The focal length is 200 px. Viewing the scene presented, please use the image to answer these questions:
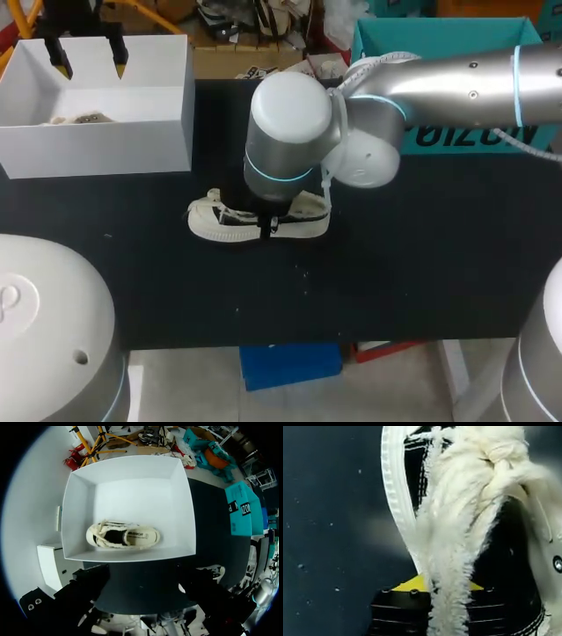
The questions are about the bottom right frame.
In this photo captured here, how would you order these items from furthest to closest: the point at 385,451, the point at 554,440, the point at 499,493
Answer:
the point at 554,440 → the point at 385,451 → the point at 499,493

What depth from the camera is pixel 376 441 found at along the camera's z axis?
14.9 centimetres

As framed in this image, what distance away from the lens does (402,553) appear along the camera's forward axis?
155mm

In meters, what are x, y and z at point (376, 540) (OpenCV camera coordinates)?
(-0.035, 0.008, 0.151)

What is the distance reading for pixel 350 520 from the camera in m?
0.147

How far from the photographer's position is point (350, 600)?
5.81 inches

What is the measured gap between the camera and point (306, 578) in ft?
0.462

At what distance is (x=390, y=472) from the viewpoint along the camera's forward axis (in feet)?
0.339

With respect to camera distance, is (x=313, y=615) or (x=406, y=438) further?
(x=313, y=615)

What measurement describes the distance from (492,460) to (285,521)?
0.158 m

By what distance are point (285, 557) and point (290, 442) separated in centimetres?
9.7

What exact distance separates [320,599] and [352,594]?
0.096ft

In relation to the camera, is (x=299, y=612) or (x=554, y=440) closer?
(x=299, y=612)

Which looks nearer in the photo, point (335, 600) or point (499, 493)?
point (499, 493)

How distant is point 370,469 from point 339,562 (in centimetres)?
7.7

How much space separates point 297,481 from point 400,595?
0.411 ft

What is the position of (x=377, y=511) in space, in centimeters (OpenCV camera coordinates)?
(-3.5, -1.4, 15.1)

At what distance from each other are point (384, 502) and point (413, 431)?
0.067 metres

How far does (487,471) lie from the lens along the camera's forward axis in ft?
0.274

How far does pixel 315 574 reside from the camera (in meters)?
0.142

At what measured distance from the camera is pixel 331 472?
143 mm

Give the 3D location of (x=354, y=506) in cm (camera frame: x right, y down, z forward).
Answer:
(-5.2, -1.7, 14.8)

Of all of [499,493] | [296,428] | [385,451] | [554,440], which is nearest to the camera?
[499,493]
